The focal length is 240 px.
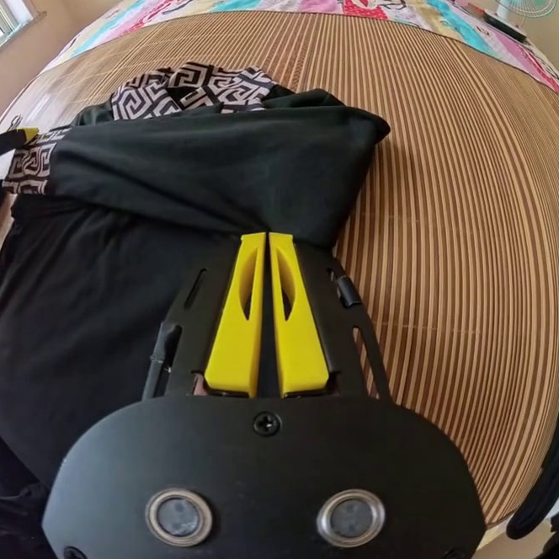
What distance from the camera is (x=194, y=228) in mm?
182

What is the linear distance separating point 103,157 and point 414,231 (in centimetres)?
30.2

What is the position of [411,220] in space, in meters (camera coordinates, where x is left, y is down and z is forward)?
(-0.111, -0.046, 0.176)

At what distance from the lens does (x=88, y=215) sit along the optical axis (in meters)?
0.19

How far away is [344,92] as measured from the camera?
0.22 m

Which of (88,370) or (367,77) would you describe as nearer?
(88,370)

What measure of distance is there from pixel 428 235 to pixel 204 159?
197mm

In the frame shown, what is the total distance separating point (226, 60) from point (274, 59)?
0.07 m

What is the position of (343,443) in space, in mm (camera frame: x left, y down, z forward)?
(-15, 37, 46)

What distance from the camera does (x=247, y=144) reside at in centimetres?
16.7

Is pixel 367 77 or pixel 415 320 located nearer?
pixel 415 320

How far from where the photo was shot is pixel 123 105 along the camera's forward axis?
0.688ft

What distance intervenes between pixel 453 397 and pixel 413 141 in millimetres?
238

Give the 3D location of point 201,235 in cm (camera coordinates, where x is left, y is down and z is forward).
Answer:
(6.3, -3.5, 18.2)

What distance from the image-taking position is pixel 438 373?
0.15 metres

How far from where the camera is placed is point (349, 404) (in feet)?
0.17

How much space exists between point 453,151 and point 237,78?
27.7 centimetres

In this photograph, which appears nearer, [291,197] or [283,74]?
[291,197]

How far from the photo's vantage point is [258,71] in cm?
22.6

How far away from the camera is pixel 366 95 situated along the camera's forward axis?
0.21 m

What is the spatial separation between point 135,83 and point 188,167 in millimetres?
210
